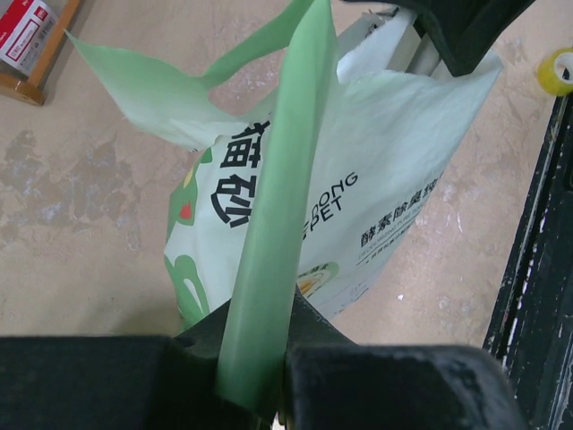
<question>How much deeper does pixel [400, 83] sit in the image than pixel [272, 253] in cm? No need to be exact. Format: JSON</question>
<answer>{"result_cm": 7}</answer>
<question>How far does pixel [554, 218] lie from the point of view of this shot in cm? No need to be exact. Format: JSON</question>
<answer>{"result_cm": 37}</answer>
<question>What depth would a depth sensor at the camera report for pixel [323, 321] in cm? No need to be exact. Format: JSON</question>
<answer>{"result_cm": 9}</answer>
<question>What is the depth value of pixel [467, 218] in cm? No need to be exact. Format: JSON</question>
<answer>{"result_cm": 37}</answer>
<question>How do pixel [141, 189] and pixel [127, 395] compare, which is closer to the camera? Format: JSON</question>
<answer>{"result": "pixel [127, 395]"}</answer>
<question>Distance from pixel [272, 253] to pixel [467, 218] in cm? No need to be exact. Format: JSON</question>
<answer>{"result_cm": 35}</answer>
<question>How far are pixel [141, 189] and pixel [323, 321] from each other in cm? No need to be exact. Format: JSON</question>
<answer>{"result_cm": 32}</answer>
